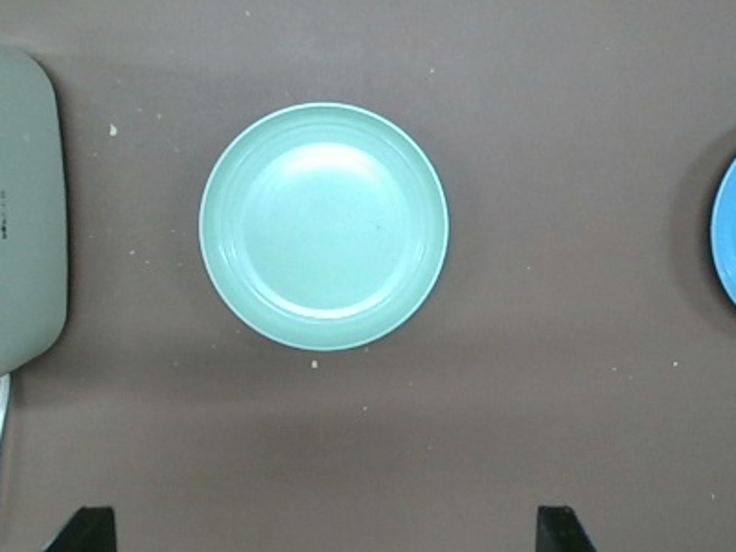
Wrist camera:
The distance separating the pale green plate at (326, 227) from the fingertips is 17 inches.
The distance separating the toaster from the fingertips is 15 inches.
